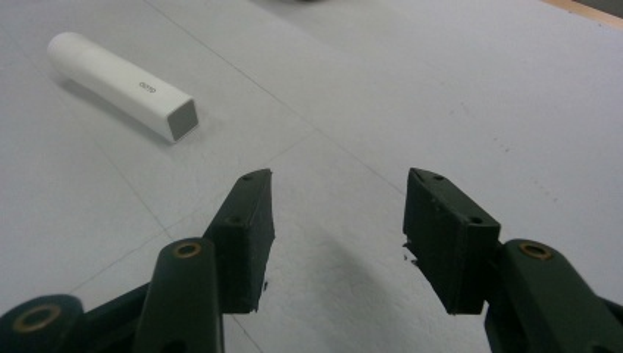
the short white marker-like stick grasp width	0.9 inches
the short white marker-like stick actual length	3.6 inches
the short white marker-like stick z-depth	6.2 inches
